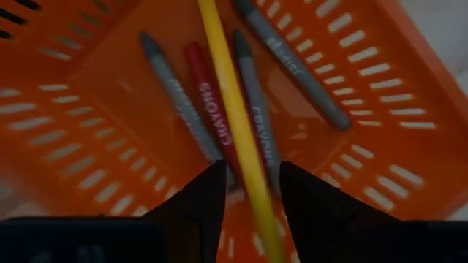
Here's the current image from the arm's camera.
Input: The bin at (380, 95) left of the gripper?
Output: no
